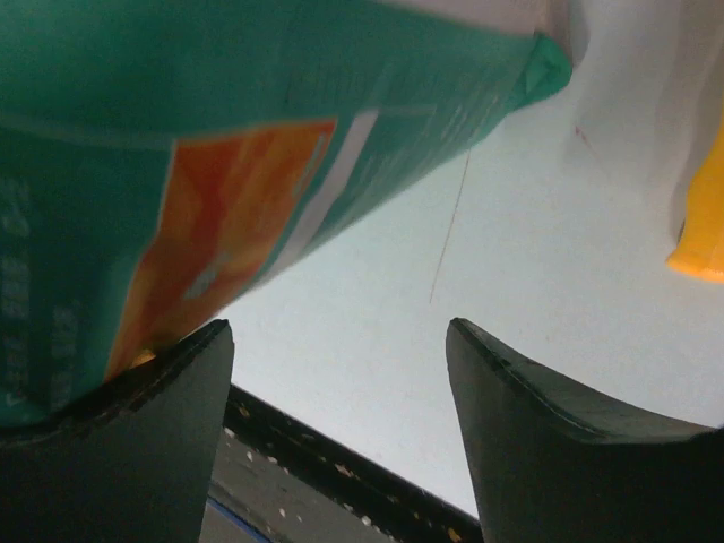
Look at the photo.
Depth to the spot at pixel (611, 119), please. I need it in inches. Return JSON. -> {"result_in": 6.8}
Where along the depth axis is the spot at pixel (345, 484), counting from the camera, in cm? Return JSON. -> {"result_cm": 26.6}
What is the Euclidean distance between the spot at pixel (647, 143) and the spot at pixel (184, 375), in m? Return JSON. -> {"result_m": 0.163}
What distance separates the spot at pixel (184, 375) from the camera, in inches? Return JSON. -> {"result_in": 3.9}
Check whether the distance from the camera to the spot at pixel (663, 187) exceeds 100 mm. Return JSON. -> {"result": true}
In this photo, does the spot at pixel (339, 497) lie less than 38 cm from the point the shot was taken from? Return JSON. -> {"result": true}
